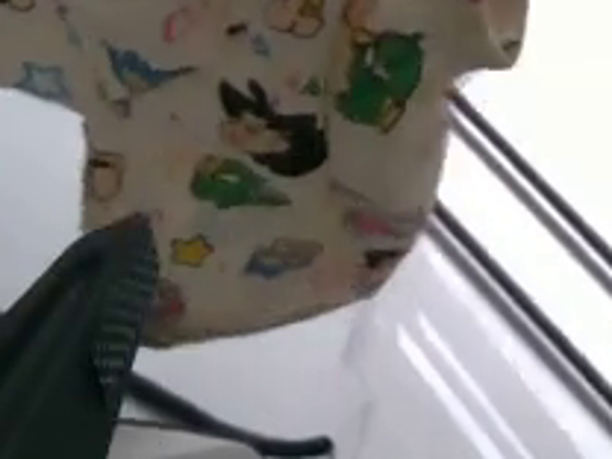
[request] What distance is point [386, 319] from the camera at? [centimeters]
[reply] 123.4 cm
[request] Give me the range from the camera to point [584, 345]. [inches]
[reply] 48.2 in
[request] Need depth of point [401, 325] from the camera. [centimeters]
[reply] 122.9 cm
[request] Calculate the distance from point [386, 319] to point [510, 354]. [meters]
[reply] 0.168 m
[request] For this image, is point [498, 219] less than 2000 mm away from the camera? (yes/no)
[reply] yes
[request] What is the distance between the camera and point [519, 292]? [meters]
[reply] 1.261 m
